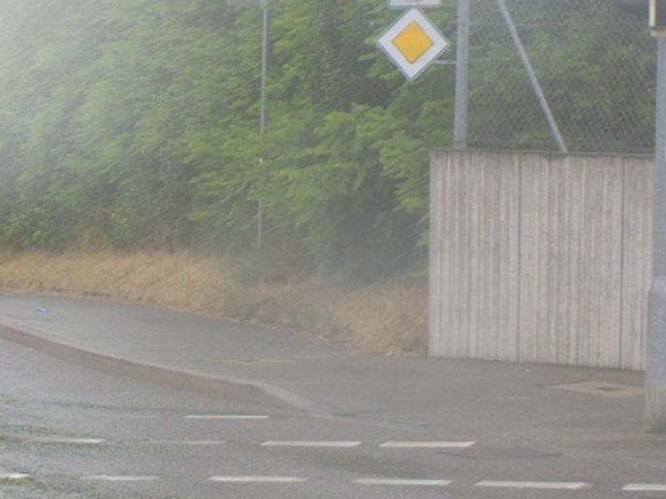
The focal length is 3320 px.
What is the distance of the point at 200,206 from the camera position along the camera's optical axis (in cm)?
4013

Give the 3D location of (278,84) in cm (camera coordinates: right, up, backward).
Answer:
(-60, 181, -3679)

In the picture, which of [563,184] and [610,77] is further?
[610,77]

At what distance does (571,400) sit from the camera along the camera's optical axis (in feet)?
69.1

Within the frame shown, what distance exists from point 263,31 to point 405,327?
1162cm

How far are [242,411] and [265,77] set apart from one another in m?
16.1

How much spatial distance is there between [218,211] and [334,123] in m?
9.56

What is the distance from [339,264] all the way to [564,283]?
9894mm

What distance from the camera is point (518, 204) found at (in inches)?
940

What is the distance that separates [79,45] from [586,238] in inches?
1028

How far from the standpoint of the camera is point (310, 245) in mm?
33906

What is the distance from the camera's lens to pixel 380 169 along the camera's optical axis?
29.6 meters

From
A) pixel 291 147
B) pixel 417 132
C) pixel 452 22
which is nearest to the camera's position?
pixel 452 22

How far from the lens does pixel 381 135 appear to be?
2918 cm

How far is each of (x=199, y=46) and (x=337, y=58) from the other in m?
11.3

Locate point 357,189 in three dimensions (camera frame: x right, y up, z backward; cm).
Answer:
(22, 52, -2929)

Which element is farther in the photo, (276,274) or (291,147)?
(276,274)

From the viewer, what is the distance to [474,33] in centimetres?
2444

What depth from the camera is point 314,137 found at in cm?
3126

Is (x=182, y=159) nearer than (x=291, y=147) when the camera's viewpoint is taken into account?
No

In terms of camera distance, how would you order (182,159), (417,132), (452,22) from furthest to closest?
(182,159) > (417,132) > (452,22)

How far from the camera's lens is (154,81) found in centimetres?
4443

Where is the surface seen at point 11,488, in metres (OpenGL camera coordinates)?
(-1.54, -1.14, -15.86)
